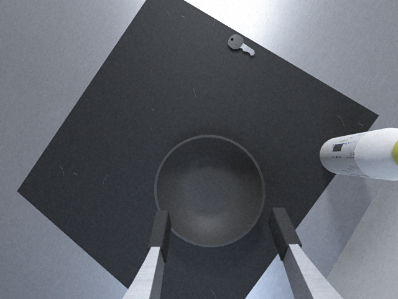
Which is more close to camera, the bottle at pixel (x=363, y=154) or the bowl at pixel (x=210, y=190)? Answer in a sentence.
The bottle is nearer.
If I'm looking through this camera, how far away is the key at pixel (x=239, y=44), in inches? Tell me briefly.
Maybe 9.9 inches.
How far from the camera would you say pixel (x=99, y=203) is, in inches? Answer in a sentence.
It's 10.5 inches away.
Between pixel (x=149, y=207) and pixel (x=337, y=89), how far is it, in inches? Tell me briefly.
Around 11.5 inches.
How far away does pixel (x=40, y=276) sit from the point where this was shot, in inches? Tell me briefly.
10.8 inches from the camera.
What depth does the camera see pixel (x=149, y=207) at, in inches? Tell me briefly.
10.2 inches.
